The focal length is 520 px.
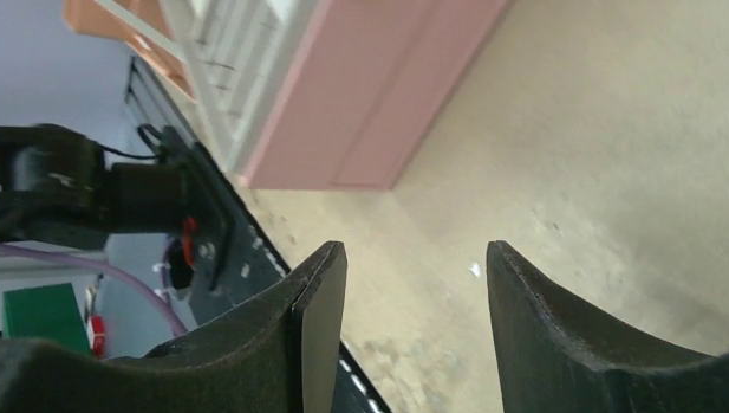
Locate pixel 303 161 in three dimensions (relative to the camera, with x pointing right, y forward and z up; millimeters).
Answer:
(-25, 223, 19)

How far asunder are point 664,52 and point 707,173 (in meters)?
0.041

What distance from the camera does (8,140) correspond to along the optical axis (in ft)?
1.319

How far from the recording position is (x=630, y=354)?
2.57 inches

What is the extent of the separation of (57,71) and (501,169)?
0.636m

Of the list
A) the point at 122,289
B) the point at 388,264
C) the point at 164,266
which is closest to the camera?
the point at 388,264

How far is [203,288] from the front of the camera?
0.461m

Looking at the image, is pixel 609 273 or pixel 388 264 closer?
pixel 609 273

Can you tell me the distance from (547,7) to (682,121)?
0.070 metres

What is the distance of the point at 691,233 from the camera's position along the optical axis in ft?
0.479

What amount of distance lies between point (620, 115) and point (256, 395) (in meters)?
0.149

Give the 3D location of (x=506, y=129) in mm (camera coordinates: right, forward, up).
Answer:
(58, 205, 31)

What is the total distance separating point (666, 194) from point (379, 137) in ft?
0.398

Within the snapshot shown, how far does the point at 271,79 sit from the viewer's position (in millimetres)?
189

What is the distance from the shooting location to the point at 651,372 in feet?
0.135

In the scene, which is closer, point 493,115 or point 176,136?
point 493,115

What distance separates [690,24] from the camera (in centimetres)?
14.6

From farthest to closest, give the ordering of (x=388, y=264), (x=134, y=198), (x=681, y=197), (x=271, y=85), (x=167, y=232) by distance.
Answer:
(x=167, y=232) > (x=134, y=198) > (x=388, y=264) > (x=271, y=85) > (x=681, y=197)

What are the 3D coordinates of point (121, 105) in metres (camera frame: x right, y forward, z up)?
(-0.320, 0.713, 0.134)

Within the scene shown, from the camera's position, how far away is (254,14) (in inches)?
8.79

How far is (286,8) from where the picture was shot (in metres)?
0.184

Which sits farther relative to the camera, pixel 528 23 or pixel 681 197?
pixel 528 23

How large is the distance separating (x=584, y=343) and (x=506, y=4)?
16.7 cm
